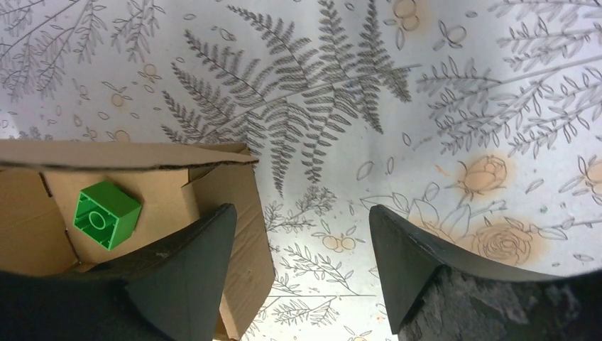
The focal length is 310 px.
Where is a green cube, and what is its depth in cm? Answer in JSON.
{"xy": [107, 211], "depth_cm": 19.1}
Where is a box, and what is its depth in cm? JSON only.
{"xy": [184, 179], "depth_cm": 13.2}
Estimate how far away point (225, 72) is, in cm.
16.3
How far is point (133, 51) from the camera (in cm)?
17.5
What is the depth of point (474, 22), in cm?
12.5
